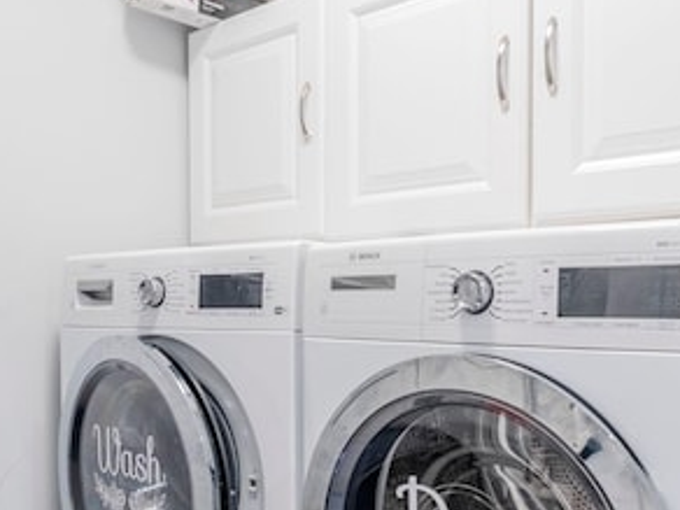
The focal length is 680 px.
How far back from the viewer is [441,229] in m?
1.40

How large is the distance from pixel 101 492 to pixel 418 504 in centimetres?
78

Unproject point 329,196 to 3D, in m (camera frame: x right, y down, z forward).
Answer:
(-0.02, -0.13, 1.60)

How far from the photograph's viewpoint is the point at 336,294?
1123mm

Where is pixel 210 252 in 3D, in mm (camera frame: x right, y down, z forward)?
(-229, 1, 1302)

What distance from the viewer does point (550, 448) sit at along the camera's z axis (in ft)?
2.81

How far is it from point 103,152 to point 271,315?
832 millimetres

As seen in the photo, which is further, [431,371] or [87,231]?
[87,231]

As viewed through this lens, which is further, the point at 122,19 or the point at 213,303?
the point at 122,19

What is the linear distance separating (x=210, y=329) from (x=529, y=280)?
0.63 meters

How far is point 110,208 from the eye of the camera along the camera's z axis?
1.80m

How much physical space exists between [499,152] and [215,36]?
3.03ft

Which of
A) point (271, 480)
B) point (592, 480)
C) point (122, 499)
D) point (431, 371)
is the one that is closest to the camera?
point (592, 480)

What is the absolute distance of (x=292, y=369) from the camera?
3.80ft

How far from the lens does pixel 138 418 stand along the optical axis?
141cm

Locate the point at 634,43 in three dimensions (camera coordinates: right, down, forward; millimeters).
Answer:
(502, -357, 1132)

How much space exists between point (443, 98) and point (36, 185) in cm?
94

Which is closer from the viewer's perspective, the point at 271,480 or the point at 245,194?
the point at 271,480

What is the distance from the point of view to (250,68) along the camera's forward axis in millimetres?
1792

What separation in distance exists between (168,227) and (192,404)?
0.78 meters

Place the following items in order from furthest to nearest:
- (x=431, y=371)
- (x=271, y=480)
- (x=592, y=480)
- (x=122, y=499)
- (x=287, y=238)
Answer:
(x=287, y=238) → (x=122, y=499) → (x=271, y=480) → (x=431, y=371) → (x=592, y=480)

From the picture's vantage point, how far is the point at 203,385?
128 cm

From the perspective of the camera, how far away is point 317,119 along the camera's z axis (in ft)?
5.34
